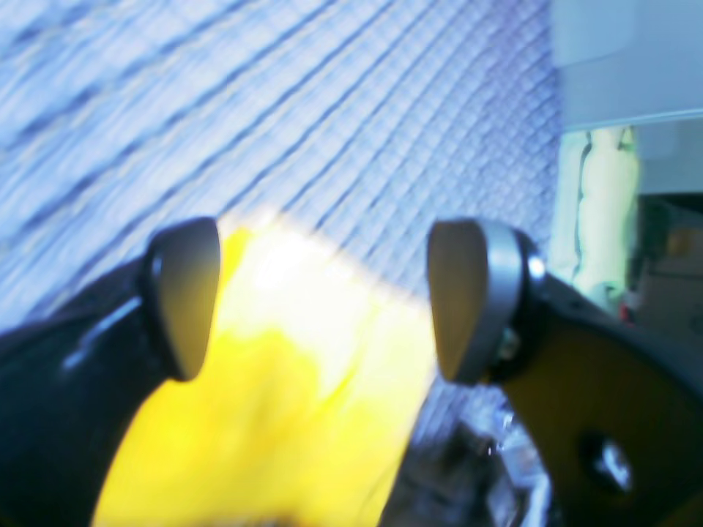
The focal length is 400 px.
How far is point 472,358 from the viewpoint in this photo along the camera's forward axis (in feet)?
0.282

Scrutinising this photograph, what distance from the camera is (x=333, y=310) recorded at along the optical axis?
0.888 ft

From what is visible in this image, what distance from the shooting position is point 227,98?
0.212m

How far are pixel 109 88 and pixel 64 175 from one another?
4.3 cm

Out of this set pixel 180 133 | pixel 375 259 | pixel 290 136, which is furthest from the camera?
pixel 375 259

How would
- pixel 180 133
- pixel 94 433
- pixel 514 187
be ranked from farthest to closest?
pixel 514 187 > pixel 180 133 > pixel 94 433

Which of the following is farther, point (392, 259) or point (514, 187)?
point (514, 187)

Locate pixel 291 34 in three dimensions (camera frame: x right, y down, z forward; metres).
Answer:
(-0.037, -0.140, 0.242)

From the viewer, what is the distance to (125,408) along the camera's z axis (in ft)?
0.245

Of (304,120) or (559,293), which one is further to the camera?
(304,120)

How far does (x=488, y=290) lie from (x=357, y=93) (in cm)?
25.1

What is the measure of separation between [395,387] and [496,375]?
0.797ft

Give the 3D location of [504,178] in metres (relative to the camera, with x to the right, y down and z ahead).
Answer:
(0.187, -0.104, 0.503)

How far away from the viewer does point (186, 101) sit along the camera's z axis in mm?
195

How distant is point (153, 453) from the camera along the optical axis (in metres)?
0.186

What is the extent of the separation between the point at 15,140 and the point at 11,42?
36mm

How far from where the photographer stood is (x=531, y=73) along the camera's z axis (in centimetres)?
54.7

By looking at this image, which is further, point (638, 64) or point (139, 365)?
point (638, 64)

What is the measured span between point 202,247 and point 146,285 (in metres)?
0.023

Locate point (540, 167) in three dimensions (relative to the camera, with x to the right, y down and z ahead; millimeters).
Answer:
(276, -140, 600)

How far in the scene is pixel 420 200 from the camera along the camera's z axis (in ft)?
1.199

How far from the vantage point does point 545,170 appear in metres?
0.618

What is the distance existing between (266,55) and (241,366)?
0.592 ft
